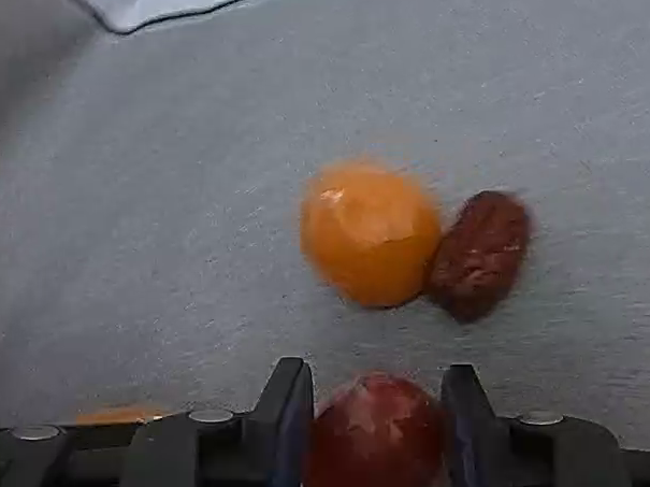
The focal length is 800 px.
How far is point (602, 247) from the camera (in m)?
0.192
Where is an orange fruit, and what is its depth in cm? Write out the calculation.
Pixel: (371, 226)
Edge pixels: (301, 209), (431, 257)
Apparent size = sqrt((431 - 301)^2 + (257 - 209)^2) = 139 px
Real size: about 3.6 cm
Distance = focal length * real size / apparent size = 800 * 3.6 / 139 = 20.7 cm
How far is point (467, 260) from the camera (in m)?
0.187
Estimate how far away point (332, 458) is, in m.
0.129
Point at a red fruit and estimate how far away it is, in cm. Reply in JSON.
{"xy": [376, 440], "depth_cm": 12.9}
